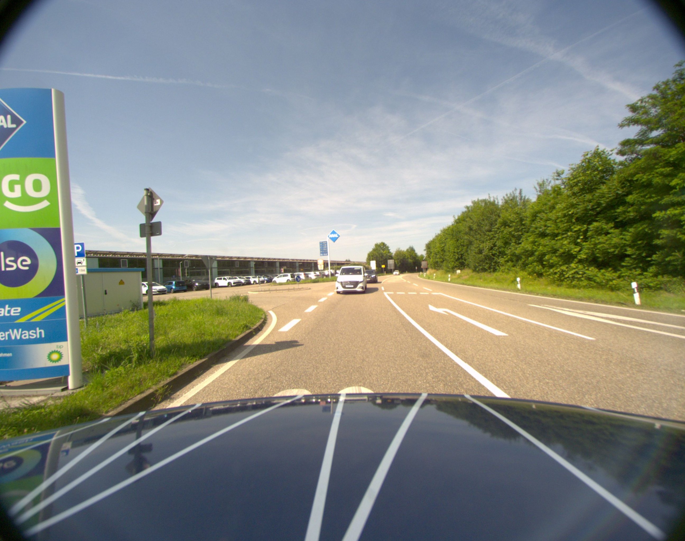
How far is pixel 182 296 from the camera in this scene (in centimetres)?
2465

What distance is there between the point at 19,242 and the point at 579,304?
691 inches

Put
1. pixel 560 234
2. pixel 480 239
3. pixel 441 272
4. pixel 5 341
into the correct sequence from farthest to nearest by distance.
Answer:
pixel 441 272
pixel 480 239
pixel 560 234
pixel 5 341

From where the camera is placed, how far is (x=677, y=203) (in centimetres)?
1004

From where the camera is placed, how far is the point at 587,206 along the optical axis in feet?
47.5

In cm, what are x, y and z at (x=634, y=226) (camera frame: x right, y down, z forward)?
(1543, -249, 1277)

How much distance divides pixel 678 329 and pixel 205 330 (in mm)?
13008

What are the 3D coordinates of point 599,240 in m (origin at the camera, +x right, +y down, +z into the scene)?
(15.07, -1.93, 14.17)

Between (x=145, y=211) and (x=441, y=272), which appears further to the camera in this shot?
(x=441, y=272)

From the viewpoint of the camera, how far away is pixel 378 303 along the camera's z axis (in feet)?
38.5

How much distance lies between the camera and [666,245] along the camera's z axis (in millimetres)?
11056

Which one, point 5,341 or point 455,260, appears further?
point 455,260

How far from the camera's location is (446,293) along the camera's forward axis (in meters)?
16.3

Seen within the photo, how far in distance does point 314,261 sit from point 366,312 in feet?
196

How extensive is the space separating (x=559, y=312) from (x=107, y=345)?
14.0 meters

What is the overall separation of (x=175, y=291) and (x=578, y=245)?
38254mm

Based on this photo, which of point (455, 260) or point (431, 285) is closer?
point (431, 285)

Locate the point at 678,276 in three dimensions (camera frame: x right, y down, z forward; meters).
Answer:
(15.84, 0.14, 11.39)

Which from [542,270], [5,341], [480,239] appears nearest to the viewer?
[5,341]

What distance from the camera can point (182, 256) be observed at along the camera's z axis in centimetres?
3808

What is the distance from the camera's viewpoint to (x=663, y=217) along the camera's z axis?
1076 centimetres

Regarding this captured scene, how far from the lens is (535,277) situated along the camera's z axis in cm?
2017

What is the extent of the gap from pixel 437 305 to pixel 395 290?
23.8 feet
